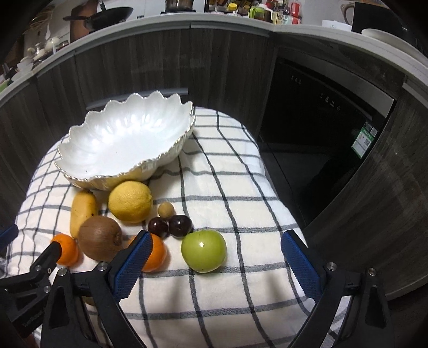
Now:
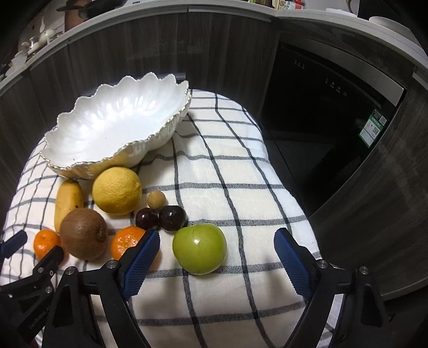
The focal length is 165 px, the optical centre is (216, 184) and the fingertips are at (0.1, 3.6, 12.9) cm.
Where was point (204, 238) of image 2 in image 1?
[208, 241]
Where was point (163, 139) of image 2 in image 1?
[171, 157]
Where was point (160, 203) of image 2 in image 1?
[169, 213]
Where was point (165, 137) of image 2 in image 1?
[173, 155]
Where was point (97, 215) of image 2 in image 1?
[114, 222]
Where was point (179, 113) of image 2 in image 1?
[185, 134]
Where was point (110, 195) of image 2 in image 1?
[126, 205]
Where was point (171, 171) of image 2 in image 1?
[178, 185]
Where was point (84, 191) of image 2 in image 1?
[99, 201]
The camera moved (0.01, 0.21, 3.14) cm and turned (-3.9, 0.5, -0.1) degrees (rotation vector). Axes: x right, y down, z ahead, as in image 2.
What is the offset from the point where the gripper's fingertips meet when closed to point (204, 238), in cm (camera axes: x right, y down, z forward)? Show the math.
In image 1: (208, 241)
Lens distortion: small
Without the rotation = (208, 241) rotated by (3.9, -0.5, 0.1) degrees = (207, 229)
Shift in y = 229 − 238 = -9 px, too small to triangulate
Estimated depth ≈ 12.7 cm
Right of the camera = (x − centre x) × depth ÷ focal length = (204 − 216) × 12.7 ÷ 165 = -0.9 cm
Down from the camera = (y − centre y) × depth ÷ focal length = (238 − 184) × 12.7 ÷ 165 = 4.2 cm
Offset = (right, down, depth) − fingertips = (-0.9, 4.2, 12.7) − (0.1, 3.6, 12.9) = (-1.0, 0.6, -0.2) cm
Would the fingertips close on that exact spot? yes
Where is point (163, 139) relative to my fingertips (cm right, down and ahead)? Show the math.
In image 1: (171, 157)
Lens distortion: small
Without the rotation = (171, 157) rotated by (3.9, -0.5, 0.1) degrees = (169, 145)
Shift in x = 169 − 163 = 6 px, too small to triangulate
Estimated depth ≈ 19.9 cm
Right of the camera ≈ -6.8 cm
Down from the camera ≈ -5.7 cm
Offset = (right, down, depth) − fingertips = (-6.8, -5.7, 19.9) − (0.1, 3.6, 12.9) = (-6.9, -9.3, 7.0) cm
Would the fingertips close on that exact spot? no
